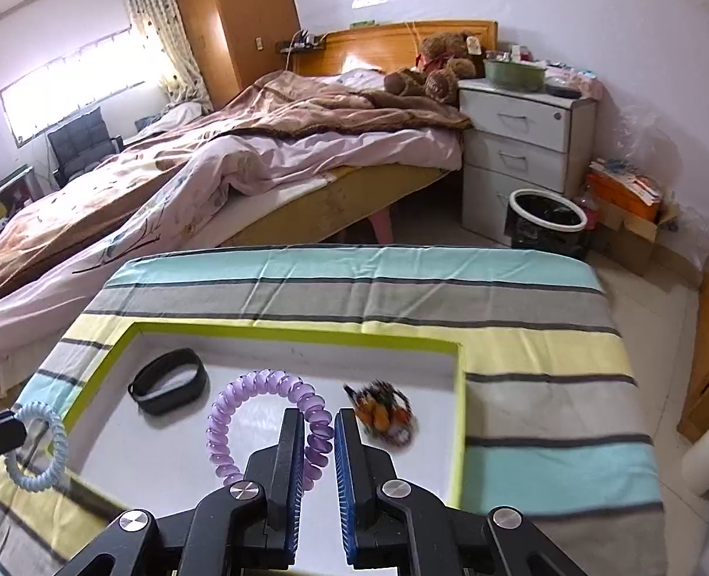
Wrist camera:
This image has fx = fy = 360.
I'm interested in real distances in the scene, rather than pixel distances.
[request] How far is pixel x=133, y=390 from pixel x=87, y=68?
[reply] approx. 303.1 cm
[request] From this vantage point, how far off is pixel x=59, y=282?
[reply] approx. 53.6 cm
[request] Using depth, how far is pixel x=362, y=49 from pixel x=525, y=314?
[reply] approx. 197.6 cm
[request] From the camera's point of view, which is nearer: pixel x=525, y=314 or pixel x=133, y=390?
[reply] pixel x=133, y=390
[request] For pixel x=334, y=515 and pixel x=87, y=68, whose distance to the camera is larger?
[reply] pixel x=87, y=68
[request] Who's closer to the camera, pixel x=362, y=49 or pixel x=116, y=267?
[reply] pixel x=116, y=267
